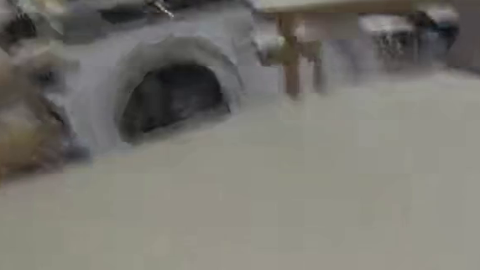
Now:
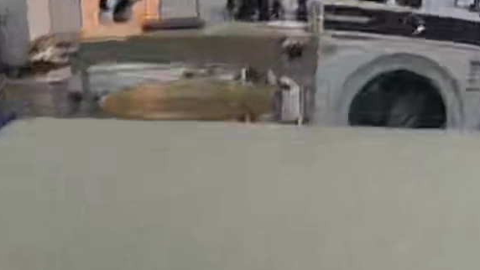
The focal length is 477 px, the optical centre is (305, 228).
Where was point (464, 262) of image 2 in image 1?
out of view
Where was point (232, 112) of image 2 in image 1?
[4, 163]
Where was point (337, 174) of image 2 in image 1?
[64, 238]
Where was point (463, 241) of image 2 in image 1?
out of view
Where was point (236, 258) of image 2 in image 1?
out of view
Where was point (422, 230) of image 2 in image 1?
out of view
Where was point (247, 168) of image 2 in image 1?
out of view
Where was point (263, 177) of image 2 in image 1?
out of view
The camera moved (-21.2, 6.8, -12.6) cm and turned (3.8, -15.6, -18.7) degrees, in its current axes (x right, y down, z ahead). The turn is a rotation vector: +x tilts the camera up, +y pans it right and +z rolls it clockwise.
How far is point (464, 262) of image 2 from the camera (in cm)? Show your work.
Match in image 1: out of view, so can't triangulate
Estimated depth ≈ 57.1 cm
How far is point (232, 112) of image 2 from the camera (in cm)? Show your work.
Match in image 1: (4, 163)
Lens distortion: too large to triangulate
Estimated depth ≈ 168.0 cm
